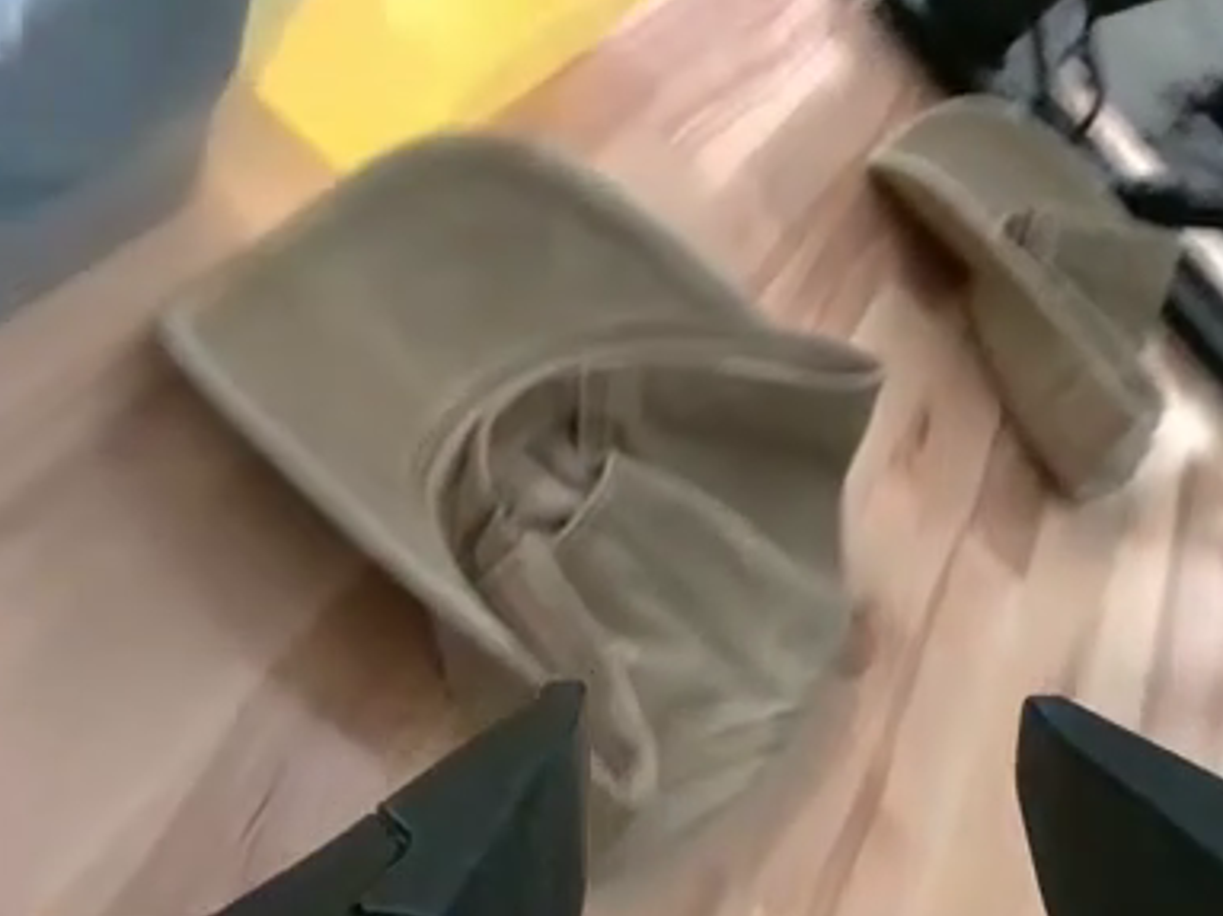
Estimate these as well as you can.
To move the yellow bin at pixel (394,62) to the centre of the picture, should it be slid right or left? Answer in JSON. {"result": "right"}
If this photo were mirrored left to right, would the part of the yellow bin at pixel (394,62) end up on the right half? Answer in JSON. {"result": "yes"}
